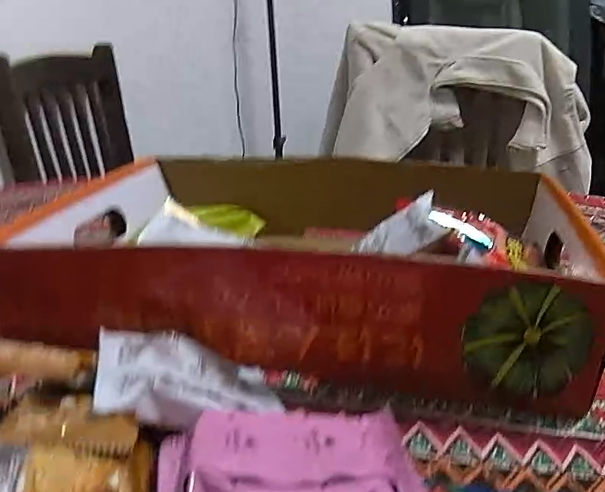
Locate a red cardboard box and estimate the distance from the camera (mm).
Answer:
(296, 315), 255 mm

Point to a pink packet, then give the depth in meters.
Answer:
[296,484], 0.167 meters

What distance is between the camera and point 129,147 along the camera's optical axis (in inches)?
50.19

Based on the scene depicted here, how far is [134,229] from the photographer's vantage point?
441 millimetres

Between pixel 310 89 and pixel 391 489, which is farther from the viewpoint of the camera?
pixel 310 89

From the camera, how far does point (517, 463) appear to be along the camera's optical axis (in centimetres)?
21.1

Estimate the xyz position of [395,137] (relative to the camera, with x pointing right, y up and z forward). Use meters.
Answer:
(0.194, 0.234, 1.189)

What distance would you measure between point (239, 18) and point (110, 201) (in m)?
1.550

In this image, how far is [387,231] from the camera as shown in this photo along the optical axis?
0.316m

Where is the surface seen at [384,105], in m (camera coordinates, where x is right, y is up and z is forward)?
(0.172, 0.303, 1.183)

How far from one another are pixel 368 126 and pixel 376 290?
39.20 inches

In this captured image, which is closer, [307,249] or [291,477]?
[291,477]

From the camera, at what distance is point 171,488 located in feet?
0.563

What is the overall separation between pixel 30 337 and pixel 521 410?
0.268 meters

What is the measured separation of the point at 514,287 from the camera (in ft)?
0.736

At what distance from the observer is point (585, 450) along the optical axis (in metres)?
0.217

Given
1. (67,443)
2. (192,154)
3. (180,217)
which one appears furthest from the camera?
(192,154)

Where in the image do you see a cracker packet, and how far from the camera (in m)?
[81, 477], 0.186 m

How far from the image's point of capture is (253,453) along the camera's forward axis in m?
0.183

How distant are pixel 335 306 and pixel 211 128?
1.570 m
